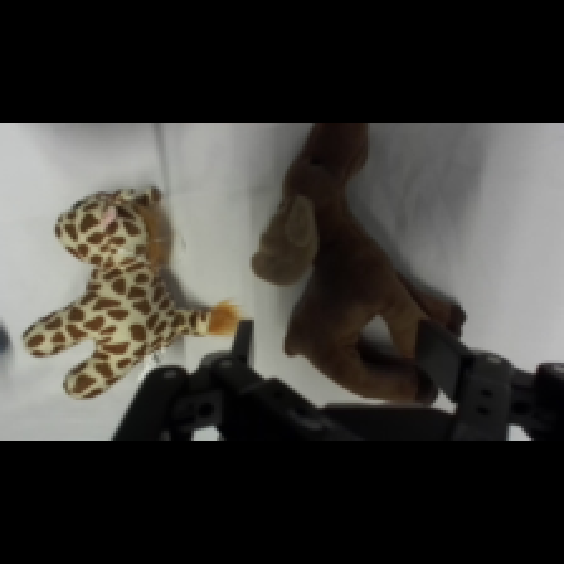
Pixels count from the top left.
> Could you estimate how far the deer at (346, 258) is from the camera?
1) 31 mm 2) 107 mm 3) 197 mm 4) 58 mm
3
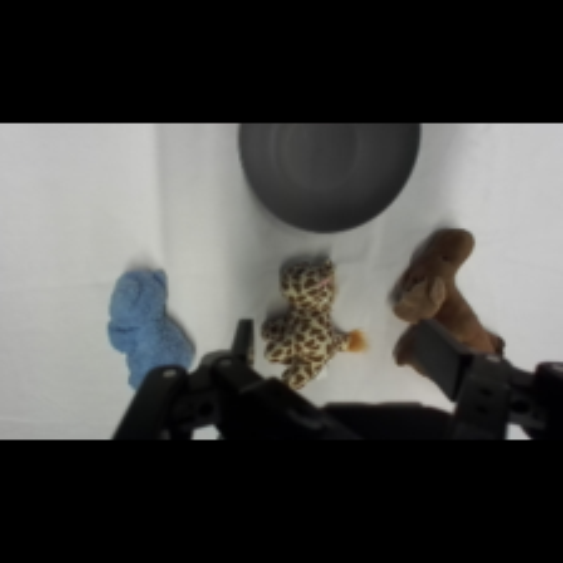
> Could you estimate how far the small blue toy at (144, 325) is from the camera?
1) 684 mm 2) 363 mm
2
